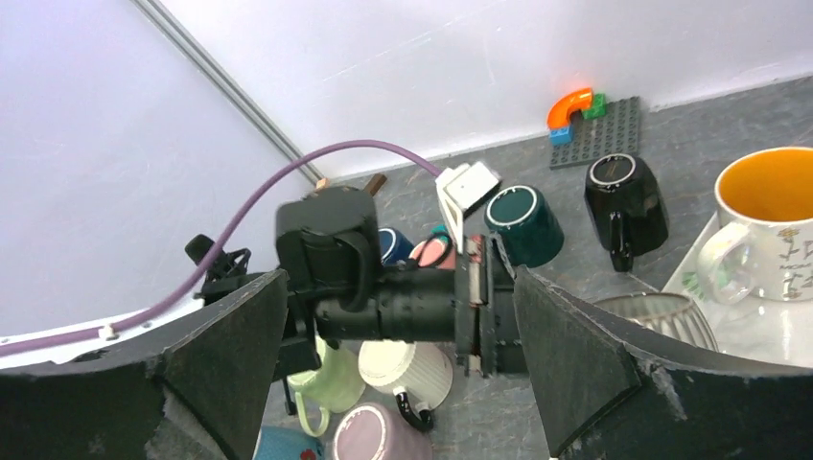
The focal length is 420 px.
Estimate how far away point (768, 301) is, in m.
0.394
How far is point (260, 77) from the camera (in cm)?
90.2
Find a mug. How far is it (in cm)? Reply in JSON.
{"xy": [754, 258], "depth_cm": 36.1}
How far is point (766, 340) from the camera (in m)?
0.376
